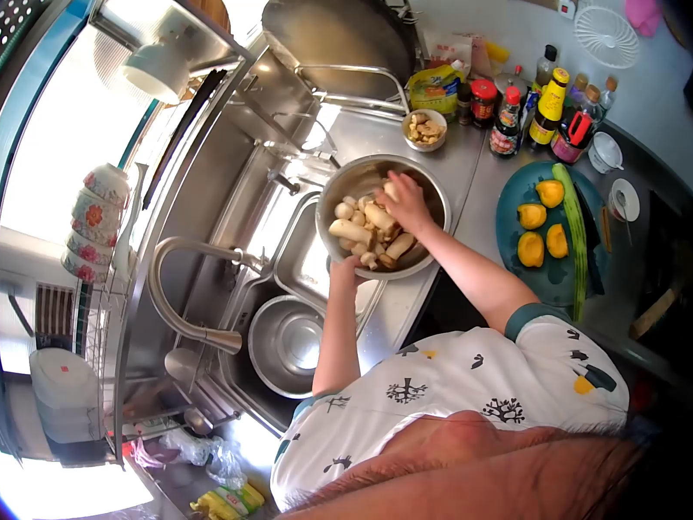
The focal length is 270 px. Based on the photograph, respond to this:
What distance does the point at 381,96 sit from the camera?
0.672 meters

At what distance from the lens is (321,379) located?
455 mm

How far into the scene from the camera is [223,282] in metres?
0.789

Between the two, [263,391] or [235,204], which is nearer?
[235,204]

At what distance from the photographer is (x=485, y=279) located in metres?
0.371

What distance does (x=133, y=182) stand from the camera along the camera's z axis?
359 mm

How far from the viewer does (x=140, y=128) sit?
1.230 feet

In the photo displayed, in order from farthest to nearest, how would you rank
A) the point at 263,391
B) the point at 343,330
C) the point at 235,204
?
the point at 263,391 > the point at 235,204 > the point at 343,330

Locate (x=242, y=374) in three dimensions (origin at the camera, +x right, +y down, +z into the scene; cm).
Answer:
(-37.2, 42.5, 85.7)

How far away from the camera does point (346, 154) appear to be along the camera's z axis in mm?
725

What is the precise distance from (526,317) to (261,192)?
80.2 cm

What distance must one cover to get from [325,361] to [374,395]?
177 millimetres

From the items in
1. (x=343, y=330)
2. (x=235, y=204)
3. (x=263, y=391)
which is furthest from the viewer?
(x=263, y=391)

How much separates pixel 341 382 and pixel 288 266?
47.9cm

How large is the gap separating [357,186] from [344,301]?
0.930 feet

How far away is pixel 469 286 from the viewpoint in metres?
0.408

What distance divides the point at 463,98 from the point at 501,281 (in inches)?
17.87

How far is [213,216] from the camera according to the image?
69.7 centimetres

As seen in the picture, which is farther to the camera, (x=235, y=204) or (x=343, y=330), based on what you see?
(x=235, y=204)

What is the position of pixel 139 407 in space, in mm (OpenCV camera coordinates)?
(-661, 506, 572)

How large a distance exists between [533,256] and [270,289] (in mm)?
830

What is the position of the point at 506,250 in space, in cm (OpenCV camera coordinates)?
(36.7, -1.5, 53.2)
